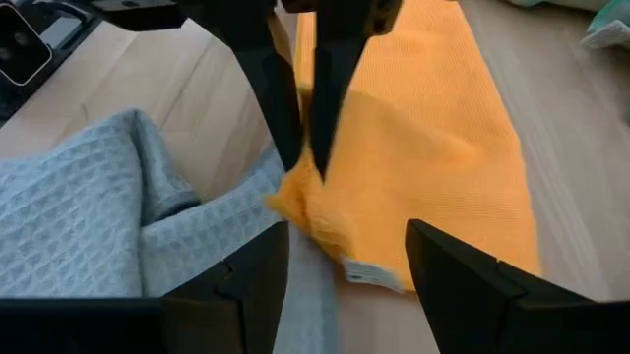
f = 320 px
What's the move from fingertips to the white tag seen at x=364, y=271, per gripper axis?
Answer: 1.2 cm to the right, then 3.7 cm down, then 2.8 cm forward
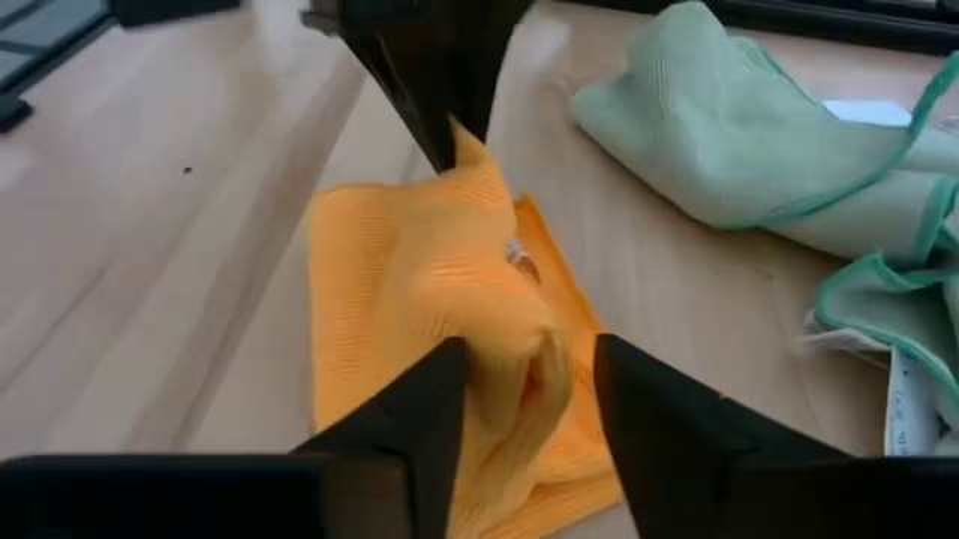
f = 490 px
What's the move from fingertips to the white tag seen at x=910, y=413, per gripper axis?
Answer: 15.5 cm to the right, then 6.1 cm down, then 6.0 cm forward
